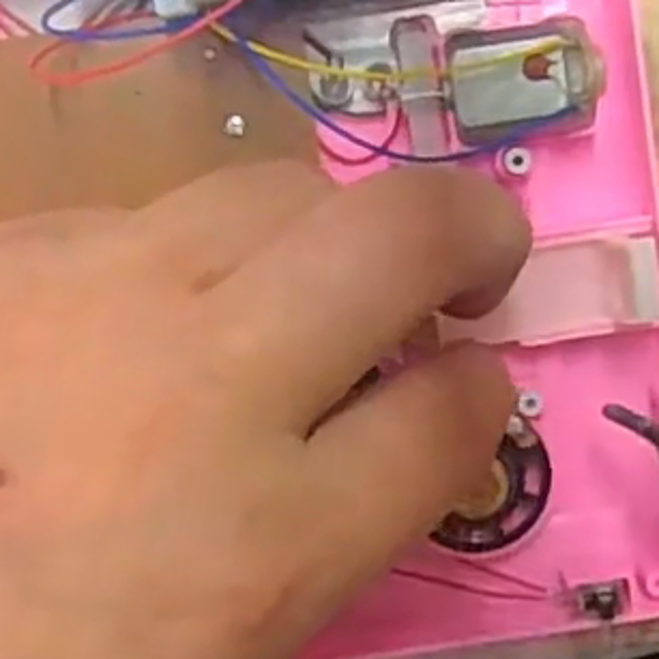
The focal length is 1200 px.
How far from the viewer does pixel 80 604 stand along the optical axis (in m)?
0.152

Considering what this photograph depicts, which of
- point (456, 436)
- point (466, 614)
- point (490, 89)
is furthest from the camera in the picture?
point (466, 614)

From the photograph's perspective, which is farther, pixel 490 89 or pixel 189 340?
pixel 490 89

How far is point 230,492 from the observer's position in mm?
152

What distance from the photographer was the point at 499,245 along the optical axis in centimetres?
16.7

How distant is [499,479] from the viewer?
22.2 centimetres

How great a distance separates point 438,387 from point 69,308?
0.172 ft

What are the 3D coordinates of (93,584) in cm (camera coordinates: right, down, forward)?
(-2.9, 3.1, 15.2)

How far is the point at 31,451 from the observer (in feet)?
0.509

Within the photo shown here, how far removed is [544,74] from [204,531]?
0.101m

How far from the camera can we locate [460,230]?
6.34 inches

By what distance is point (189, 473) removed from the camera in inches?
5.97

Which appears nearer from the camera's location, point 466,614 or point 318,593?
point 318,593

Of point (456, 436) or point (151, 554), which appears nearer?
point (151, 554)

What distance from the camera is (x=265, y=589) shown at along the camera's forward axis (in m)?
0.152

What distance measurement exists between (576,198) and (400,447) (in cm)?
8.0

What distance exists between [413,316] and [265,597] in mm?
40

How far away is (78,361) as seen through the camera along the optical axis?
0.157 meters

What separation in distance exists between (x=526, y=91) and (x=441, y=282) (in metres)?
0.059

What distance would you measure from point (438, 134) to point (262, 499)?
0.288 feet

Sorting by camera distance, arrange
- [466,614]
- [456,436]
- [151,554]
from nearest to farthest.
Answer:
1. [151,554]
2. [456,436]
3. [466,614]

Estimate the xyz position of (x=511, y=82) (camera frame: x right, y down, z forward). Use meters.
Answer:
(0.032, -0.043, 0.204)

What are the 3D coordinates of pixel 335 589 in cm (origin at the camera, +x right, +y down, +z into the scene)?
(0.1, 3.4, 16.0)
